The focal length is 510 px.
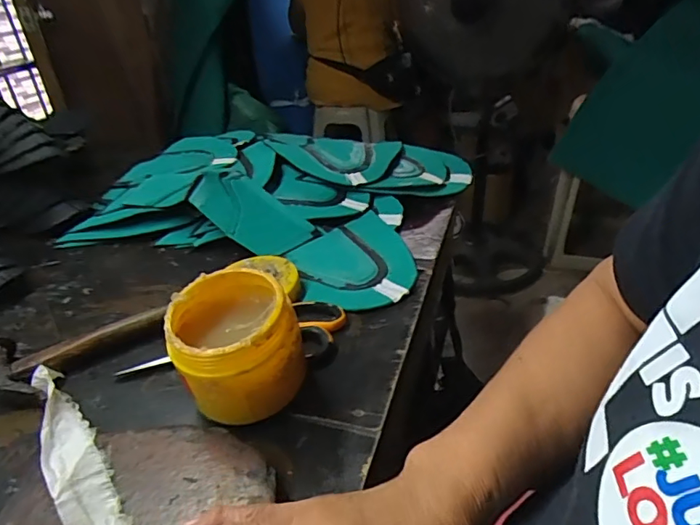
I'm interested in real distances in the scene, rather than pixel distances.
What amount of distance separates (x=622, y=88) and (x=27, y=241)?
154.2 cm

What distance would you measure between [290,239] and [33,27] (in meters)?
1.318

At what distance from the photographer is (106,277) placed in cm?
59.4

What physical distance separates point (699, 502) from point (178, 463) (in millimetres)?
294

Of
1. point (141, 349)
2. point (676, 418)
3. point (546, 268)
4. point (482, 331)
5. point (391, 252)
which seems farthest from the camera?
point (546, 268)

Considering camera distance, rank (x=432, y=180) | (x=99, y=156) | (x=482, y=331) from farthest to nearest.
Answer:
(x=482, y=331)
(x=99, y=156)
(x=432, y=180)

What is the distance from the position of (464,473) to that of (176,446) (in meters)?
0.200

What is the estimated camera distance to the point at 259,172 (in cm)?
68.0

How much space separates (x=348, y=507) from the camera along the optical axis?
24.5 centimetres

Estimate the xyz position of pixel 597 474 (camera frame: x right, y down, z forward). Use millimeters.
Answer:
(99, 85, 202)

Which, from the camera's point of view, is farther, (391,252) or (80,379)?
(391,252)

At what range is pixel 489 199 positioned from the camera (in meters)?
1.836

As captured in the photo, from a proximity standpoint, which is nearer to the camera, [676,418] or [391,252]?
[676,418]

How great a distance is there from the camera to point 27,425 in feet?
1.336

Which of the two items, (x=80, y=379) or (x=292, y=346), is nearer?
(x=292, y=346)

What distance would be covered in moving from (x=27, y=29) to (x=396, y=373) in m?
1.589

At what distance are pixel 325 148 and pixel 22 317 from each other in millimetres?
445

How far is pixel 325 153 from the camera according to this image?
2.422 feet

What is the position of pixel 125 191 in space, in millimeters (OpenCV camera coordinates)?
(-320, -101, 724)

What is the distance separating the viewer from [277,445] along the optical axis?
36.6 centimetres

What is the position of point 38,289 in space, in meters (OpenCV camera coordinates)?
(-0.357, 0.031, 0.581)

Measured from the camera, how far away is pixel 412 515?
0.790 ft

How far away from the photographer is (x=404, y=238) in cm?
60.6
